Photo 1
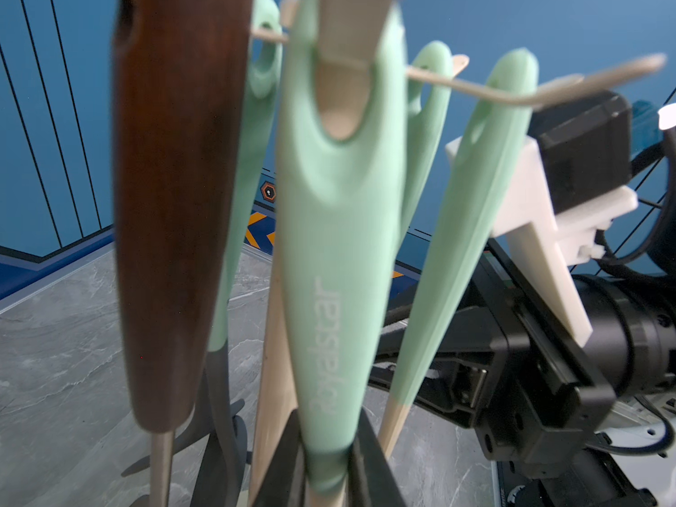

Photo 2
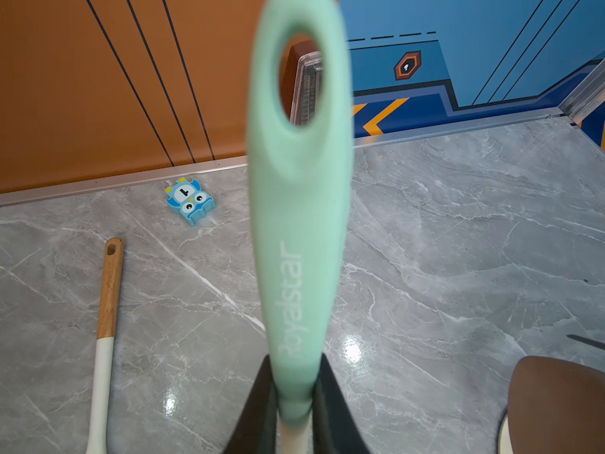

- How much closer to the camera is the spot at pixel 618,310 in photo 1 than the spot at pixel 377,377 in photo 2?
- 15.6 centimeters
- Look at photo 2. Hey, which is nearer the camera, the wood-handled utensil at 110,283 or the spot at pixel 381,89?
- the wood-handled utensil at 110,283
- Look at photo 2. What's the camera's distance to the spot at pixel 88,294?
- around 32.4 centimeters
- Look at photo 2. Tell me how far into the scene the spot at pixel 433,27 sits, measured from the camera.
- around 37.2 centimeters
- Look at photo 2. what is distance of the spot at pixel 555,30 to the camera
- around 43.0 centimeters
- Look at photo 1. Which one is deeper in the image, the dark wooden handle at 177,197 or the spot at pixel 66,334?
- the spot at pixel 66,334
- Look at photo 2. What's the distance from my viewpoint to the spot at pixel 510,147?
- around 49.6 centimeters
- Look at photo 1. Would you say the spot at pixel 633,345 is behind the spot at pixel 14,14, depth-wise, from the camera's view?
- no
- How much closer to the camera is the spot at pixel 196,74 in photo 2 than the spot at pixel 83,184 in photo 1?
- 17.6 centimeters
